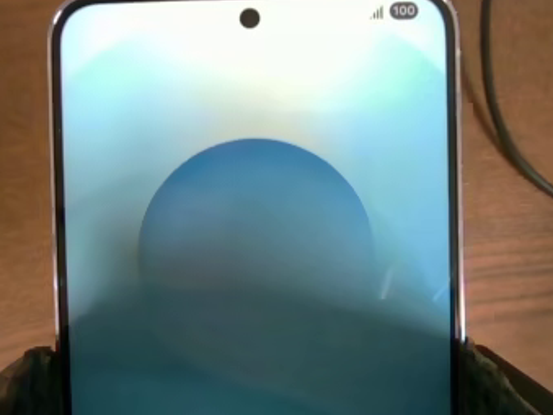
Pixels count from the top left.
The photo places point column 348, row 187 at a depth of 0.09 m.
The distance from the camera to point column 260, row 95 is 0.09 m.
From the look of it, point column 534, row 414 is 0.07 m from the camera.
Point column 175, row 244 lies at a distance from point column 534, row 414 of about 0.06 m.
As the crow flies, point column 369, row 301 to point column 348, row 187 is 0.02 m.
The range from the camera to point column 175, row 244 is 0.09 m.
